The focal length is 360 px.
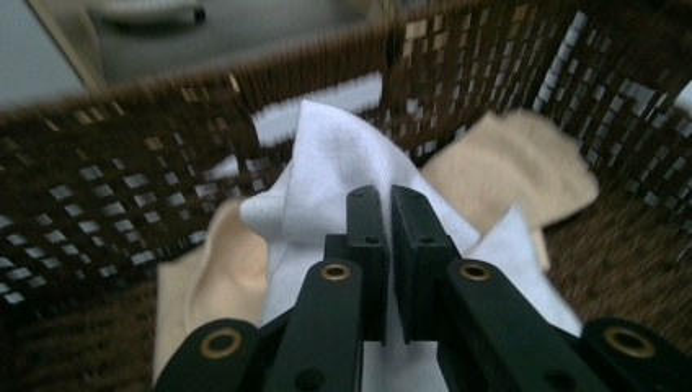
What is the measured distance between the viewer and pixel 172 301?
0.179 meters

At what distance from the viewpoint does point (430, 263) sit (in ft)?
0.260

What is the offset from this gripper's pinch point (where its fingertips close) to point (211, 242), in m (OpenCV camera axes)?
(-0.075, 0.015, 0.057)

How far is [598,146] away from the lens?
0.250m

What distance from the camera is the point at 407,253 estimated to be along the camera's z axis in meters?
0.084

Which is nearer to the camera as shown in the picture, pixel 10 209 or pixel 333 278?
pixel 333 278

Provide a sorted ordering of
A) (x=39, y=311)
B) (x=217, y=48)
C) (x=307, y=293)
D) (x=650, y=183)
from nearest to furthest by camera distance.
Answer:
(x=307, y=293) < (x=39, y=311) < (x=650, y=183) < (x=217, y=48)

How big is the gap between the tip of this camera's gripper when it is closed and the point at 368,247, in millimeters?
33

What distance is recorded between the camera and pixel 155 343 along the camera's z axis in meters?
0.171

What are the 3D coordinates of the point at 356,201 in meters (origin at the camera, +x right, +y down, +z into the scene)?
(0.003, 0.002, 0.108)

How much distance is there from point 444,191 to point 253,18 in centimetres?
172.9

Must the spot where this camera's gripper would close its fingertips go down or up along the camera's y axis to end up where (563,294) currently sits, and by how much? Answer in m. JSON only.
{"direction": "down", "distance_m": 0.049}

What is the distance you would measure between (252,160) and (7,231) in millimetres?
108

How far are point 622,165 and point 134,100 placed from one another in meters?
0.292

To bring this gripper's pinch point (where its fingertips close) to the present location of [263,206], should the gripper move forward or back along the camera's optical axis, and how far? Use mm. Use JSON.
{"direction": "forward", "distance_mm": 51}

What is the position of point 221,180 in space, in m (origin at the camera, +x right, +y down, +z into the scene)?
(-0.066, -0.008, 0.186)

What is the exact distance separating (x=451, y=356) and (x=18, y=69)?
1.459 m

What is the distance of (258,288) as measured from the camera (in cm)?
18.0

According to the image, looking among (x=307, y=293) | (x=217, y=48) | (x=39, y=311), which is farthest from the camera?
(x=217, y=48)

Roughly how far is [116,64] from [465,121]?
63.63 inches

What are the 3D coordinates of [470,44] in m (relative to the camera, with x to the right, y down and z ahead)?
(0.074, -0.090, 0.209)

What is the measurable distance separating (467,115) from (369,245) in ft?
0.651

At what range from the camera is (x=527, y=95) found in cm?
27.2

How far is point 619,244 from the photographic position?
0.220m

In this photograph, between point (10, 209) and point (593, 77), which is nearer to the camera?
point (10, 209)

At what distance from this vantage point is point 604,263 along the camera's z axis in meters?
0.212

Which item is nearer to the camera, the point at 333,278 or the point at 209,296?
the point at 333,278
